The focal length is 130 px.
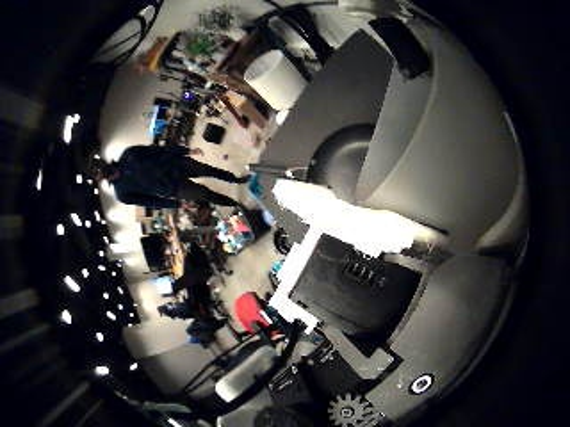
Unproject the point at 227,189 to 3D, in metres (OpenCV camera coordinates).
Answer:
(-0.848, -0.335, 2.014)

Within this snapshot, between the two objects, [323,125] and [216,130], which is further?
[216,130]

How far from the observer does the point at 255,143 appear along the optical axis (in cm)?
171.5

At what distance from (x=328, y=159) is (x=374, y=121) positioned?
15.6 centimetres

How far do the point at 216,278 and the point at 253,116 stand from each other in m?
3.008

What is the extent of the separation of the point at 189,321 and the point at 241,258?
2632mm

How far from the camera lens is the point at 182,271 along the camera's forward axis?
5.174ft

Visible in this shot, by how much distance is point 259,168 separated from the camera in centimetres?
42.0

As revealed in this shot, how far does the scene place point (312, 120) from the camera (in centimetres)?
35.1

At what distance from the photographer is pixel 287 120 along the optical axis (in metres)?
0.401

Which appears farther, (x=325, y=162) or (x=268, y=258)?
(x=268, y=258)

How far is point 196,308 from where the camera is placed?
8.239ft

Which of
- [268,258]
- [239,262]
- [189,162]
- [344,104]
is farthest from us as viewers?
[239,262]

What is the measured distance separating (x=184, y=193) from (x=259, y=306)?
127.5 centimetres

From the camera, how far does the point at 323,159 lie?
32.6 centimetres

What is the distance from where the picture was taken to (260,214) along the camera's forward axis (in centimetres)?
162.8

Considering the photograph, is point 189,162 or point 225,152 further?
point 225,152

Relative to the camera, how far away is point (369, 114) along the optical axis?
0.839ft

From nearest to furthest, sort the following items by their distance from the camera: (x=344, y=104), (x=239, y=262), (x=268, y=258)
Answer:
(x=344, y=104)
(x=268, y=258)
(x=239, y=262)

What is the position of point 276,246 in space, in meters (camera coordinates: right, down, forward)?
(-0.054, 0.397, 1.497)

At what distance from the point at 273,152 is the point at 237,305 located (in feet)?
5.518

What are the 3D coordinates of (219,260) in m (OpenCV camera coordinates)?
(-1.232, 0.992, 2.483)

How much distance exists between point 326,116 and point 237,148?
1949 mm
